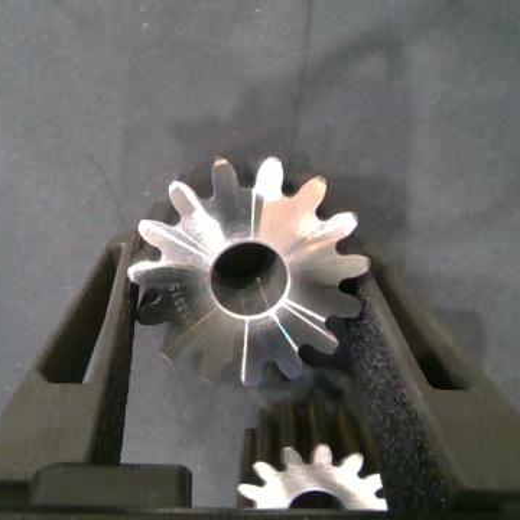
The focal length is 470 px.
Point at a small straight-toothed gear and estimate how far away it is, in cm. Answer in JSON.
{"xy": [237, 304], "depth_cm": 10.9}
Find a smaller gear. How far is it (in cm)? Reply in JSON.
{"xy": [305, 477], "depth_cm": 11.6}
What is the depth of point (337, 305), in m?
0.10
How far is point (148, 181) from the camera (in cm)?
13.1
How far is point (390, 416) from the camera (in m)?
0.09
